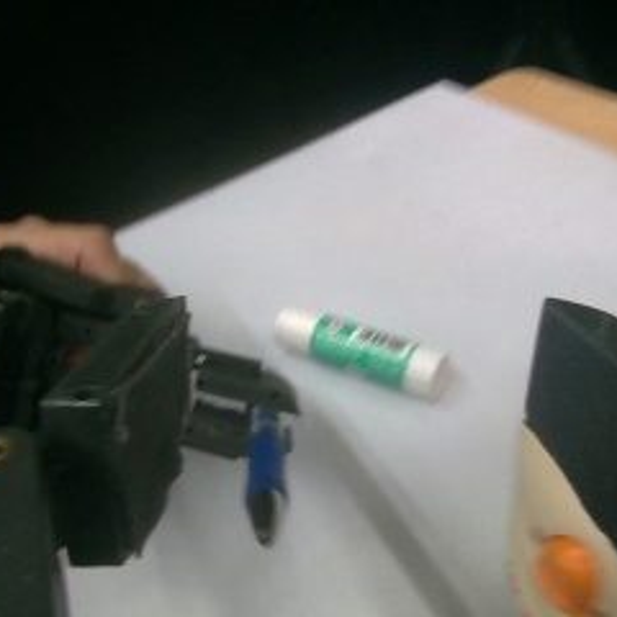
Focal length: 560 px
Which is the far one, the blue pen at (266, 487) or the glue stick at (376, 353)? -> The glue stick is further.
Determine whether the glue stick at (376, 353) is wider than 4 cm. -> nope
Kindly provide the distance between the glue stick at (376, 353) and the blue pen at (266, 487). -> It comes to 11.4 cm.
